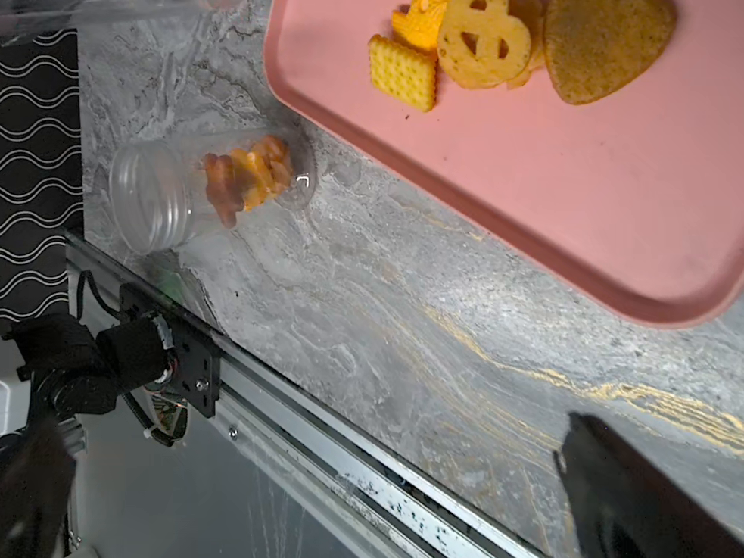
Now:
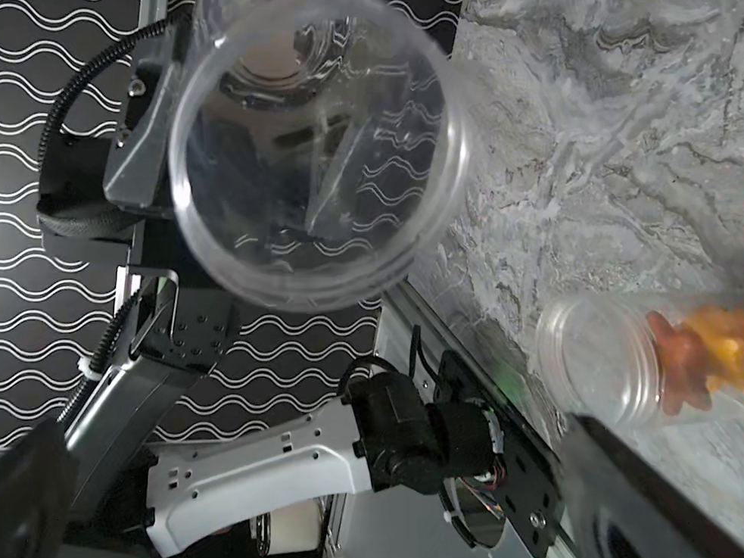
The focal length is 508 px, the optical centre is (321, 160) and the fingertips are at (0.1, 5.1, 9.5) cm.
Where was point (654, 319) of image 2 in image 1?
[207, 158]
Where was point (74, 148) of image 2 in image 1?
out of view
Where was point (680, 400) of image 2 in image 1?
[231, 212]
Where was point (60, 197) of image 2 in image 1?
out of view
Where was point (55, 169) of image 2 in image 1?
out of view
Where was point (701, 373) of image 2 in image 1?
[242, 187]
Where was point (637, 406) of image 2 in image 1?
[171, 223]
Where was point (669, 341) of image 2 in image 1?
[212, 169]
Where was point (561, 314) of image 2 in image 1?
[129, 168]
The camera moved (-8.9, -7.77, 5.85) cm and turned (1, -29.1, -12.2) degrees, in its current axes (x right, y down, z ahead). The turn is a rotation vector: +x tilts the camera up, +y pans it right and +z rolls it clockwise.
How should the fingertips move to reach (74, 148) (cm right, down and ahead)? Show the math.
Match in image 1: out of view, so can't triangulate
Estimated depth ≈ 29.2 cm
Right of the camera = (x - centre x) × depth / focal length = (74 - 321) × 29.2 / 508 = -14.2 cm
Down from the camera = (y - centre y) × depth / focal length = (148 - 160) × 29.2 / 508 = -0.7 cm
From the fingertips = (right, down, depth) - fingertips = (-14.2, -0.7, 29.2) - (0.1, 5.1, 9.5) = (-14.3, -5.8, 19.7) cm
Between the fingers? no
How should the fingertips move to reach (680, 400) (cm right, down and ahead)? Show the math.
Match in image 1: (231, 212)
Lens distortion: small
With the camera's turn undone = (231, 212) rotated by (-1, 29.1, 12.2) degrees = (484, 231)
Parallax in x = 484 - 680 = -196 px
Pixels from centre = 484 - 321 = 163 px
Depth = (focal length × move right - pixels from centre × move ahead) / parallax = (508 × (-8.9) - 163 × 5.85) / (-196) = (-4521.2 - 953.55) / (-196) = -5474.75 / (-196) = 27.9 cm
Right of the camera ≈ 19.8 cm
Down from the camera ≈ 12.3 cm
From the fingertips = (right, down, depth) - fingertips = (19.8, 12.3, 27.9) - (0.1, 5.1, 9.5) = (19.7, 7.2, 18.4) cm
Between the fingers? no
